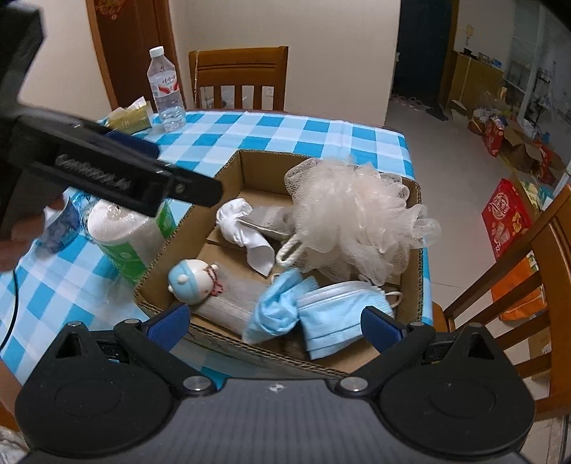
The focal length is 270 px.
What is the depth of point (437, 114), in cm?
252.5
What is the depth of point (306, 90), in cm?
186.0
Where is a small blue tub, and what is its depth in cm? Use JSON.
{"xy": [58, 228], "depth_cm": 33.5}
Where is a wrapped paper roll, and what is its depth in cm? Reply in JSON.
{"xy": [125, 232], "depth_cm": 24.0}
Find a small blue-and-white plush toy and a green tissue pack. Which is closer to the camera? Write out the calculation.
Small blue-and-white plush toy: at (191, 282), depth ≈ 25.1 cm
Green tissue pack: at (130, 117), depth ≈ 57.0 cm
Depths: 25.1 < 57.0
Closer: small blue-and-white plush toy
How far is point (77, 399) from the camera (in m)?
0.040
